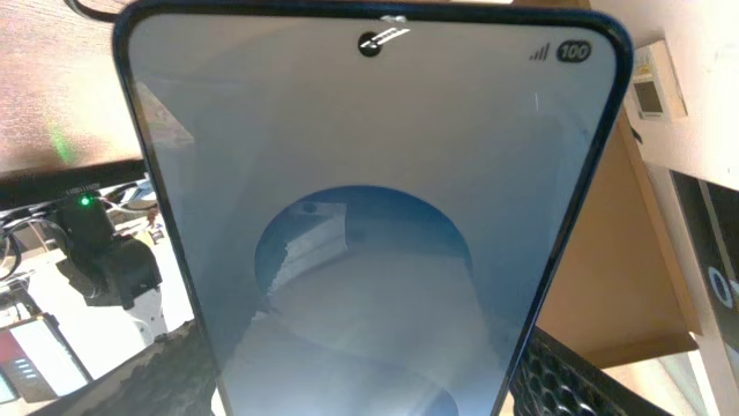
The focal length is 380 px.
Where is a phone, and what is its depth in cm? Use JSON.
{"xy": [373, 134], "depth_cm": 6.1}
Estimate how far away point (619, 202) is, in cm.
80.7
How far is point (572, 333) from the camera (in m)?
0.88
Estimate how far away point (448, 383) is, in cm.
9.1
